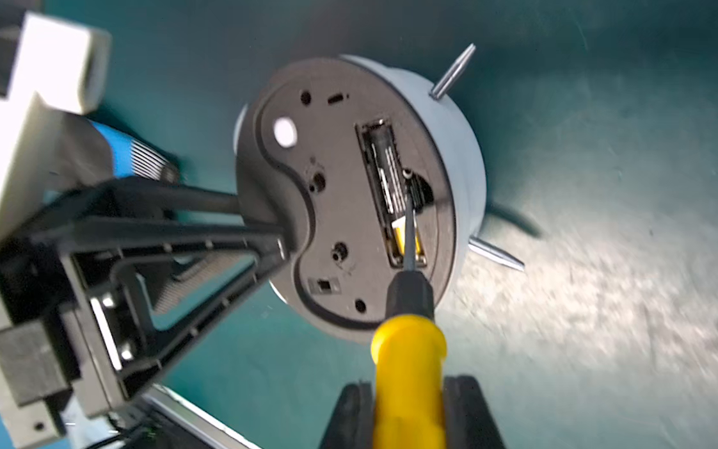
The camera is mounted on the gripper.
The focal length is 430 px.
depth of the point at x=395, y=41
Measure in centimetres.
20.2 cm
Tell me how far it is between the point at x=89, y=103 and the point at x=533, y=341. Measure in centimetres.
20.8 cm
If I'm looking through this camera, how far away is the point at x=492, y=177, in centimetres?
19.4 cm
